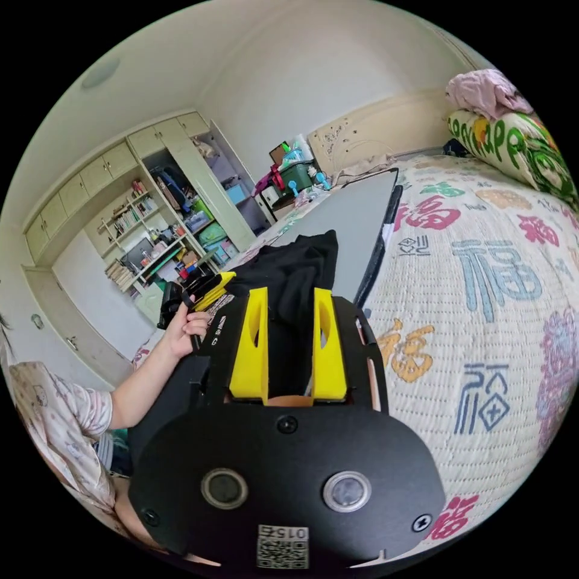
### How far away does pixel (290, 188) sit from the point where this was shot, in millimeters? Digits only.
2277

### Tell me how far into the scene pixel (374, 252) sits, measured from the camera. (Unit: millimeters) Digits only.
371

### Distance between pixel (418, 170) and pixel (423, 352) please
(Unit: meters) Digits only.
1.296

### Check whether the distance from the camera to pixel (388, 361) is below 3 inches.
No

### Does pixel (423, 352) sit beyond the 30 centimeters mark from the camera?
No

